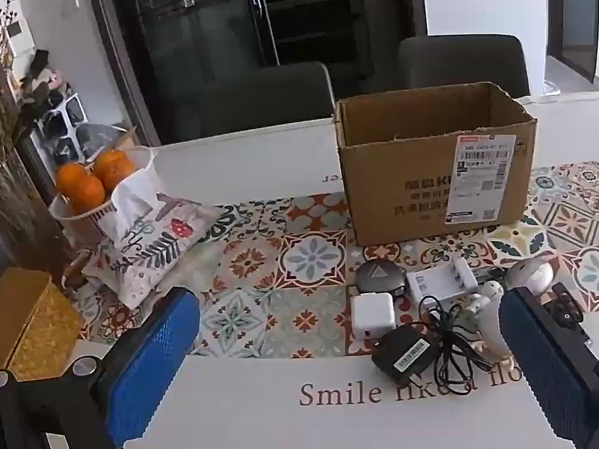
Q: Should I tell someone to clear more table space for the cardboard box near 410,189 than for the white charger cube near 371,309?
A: Yes
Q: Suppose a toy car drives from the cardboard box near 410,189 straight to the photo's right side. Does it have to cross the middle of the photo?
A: No
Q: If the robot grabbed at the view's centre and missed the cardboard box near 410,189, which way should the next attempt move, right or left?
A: Right
